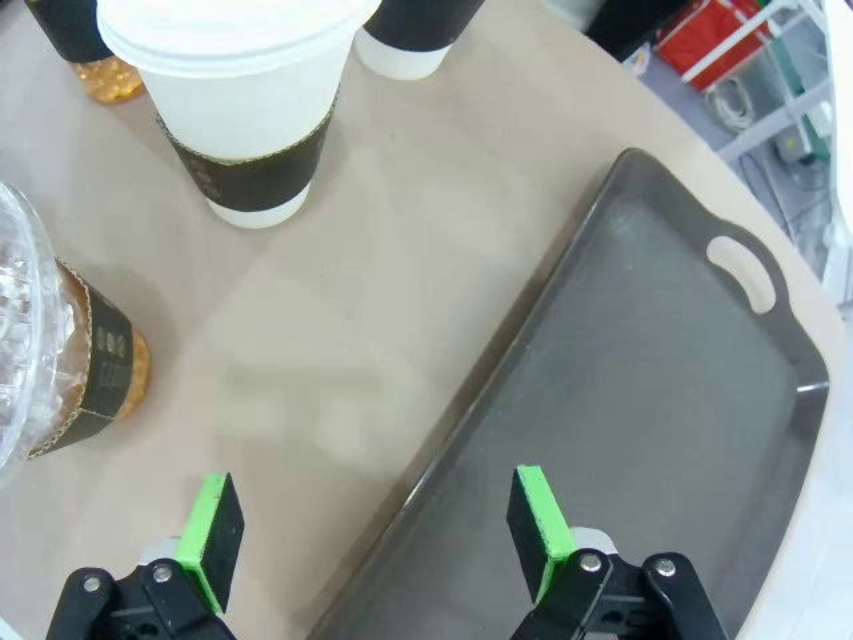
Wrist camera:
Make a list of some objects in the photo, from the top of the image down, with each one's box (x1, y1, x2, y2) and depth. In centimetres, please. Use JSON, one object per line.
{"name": "white paper cup", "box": [97, 0, 379, 228], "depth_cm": 11.7}
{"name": "white paper cup", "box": [355, 0, 482, 80], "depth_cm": 24.2}
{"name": "red box", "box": [654, 0, 772, 92], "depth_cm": 151.7}
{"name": "coiled white cable", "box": [706, 77, 756, 133], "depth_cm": 183.1}
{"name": "gray serving tray", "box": [312, 151, 828, 640], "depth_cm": 29.1}
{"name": "clear plastic iced cup", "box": [0, 183, 151, 487], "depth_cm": 11.7}

